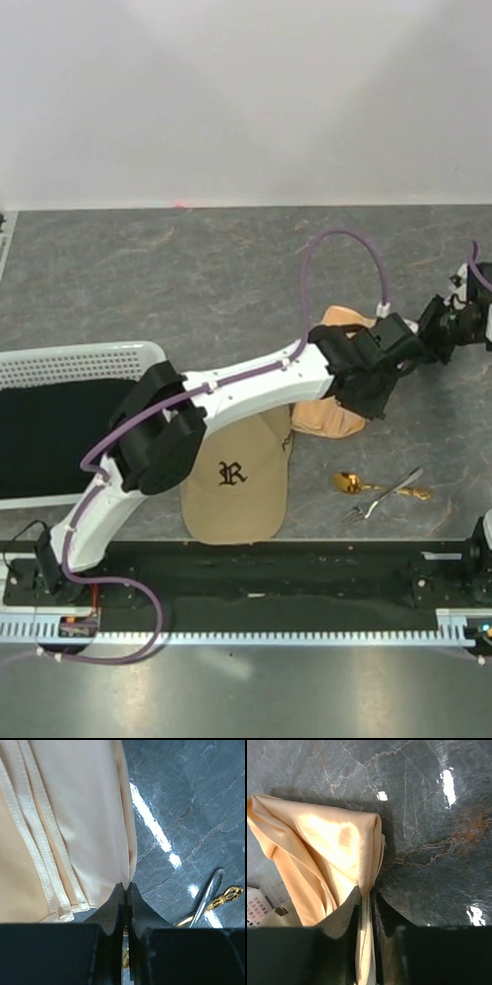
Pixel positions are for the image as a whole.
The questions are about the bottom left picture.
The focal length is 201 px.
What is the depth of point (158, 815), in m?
0.186
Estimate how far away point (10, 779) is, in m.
0.150
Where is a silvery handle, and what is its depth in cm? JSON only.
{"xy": [208, 895], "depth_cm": 22.7}
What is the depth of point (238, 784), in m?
0.187
